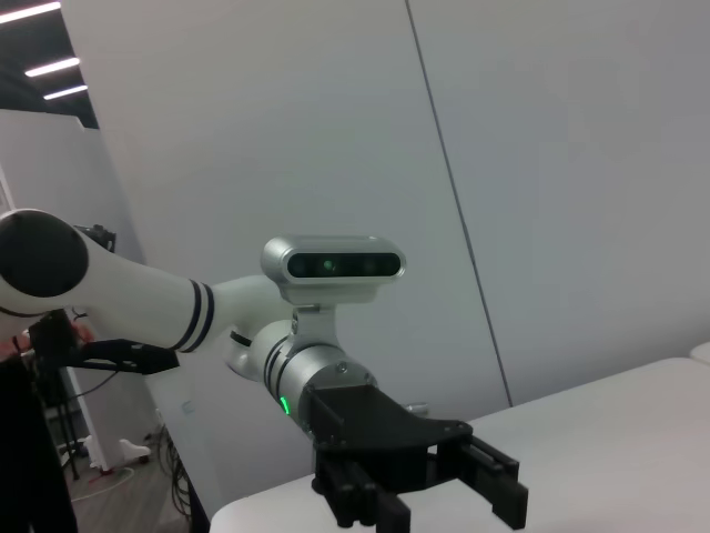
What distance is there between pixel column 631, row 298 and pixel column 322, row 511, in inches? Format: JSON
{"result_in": 18.2}
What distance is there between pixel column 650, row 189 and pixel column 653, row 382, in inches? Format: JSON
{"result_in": 9.2}
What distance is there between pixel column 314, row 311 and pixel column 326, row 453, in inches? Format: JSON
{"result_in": 5.5}
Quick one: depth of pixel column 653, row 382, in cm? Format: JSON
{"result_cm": 76.5}
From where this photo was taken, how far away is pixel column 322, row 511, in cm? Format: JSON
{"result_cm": 68.6}
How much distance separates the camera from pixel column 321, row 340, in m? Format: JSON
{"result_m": 0.485}
